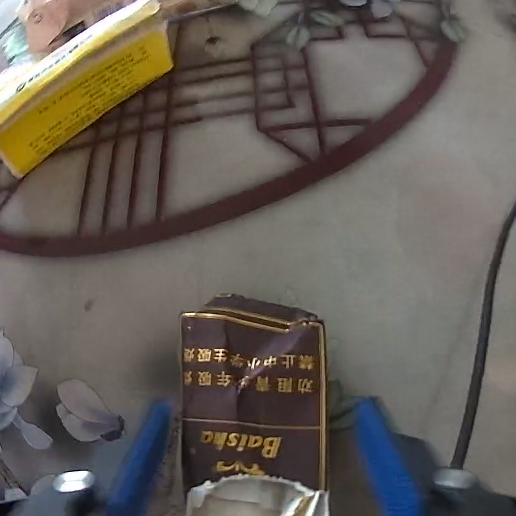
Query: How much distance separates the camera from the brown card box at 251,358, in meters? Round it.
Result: Depth: 0.11 meters.
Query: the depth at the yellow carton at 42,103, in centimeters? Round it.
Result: Around 15 centimeters.
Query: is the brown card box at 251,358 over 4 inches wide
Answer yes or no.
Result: No.
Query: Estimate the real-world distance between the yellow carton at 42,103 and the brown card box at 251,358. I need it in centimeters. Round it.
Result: Around 17 centimeters.
